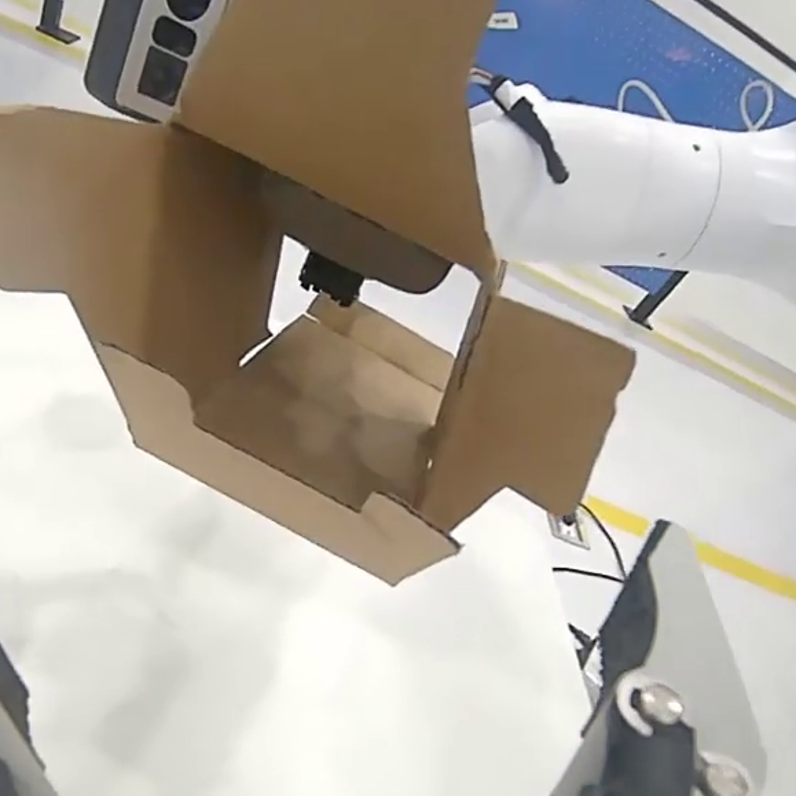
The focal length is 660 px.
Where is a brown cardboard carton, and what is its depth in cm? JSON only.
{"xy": [322, 127], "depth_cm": 11.0}
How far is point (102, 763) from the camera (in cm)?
28.6
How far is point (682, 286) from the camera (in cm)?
328.1
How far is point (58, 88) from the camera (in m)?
2.29
